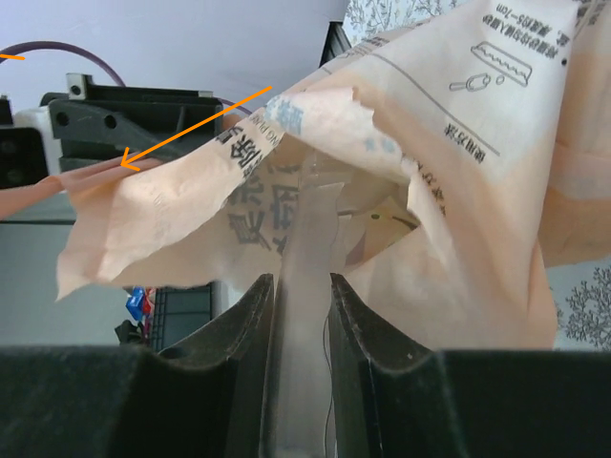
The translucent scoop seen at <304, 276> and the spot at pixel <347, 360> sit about 5.9 cm from each other.
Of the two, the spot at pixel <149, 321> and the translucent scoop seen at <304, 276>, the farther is the spot at pixel <149, 321>.
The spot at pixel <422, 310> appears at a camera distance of 12.3 cm.
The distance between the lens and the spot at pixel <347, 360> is 8.1 cm.
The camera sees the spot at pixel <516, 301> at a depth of 11.6 cm.
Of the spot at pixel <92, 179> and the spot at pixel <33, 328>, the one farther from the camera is the spot at pixel <33, 328>.
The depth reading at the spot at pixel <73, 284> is 14.2 cm.
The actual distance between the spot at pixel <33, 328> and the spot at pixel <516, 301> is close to 307.0 cm.
